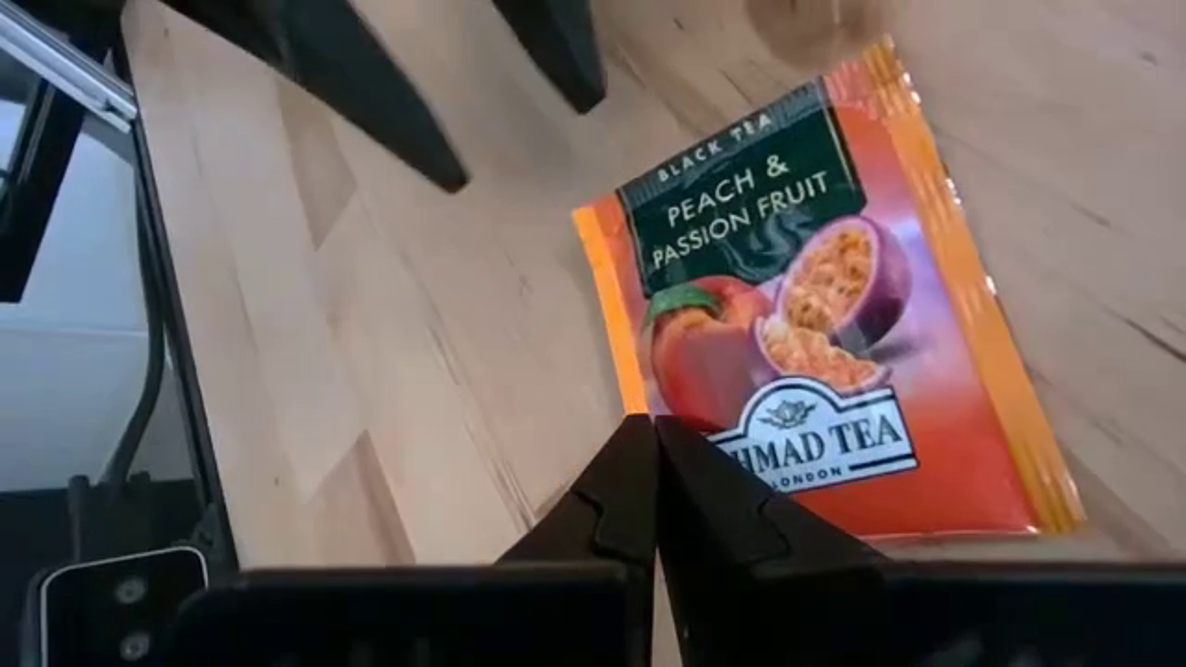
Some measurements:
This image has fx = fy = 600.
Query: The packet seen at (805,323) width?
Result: 4.8 cm
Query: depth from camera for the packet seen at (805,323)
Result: 8.3 cm
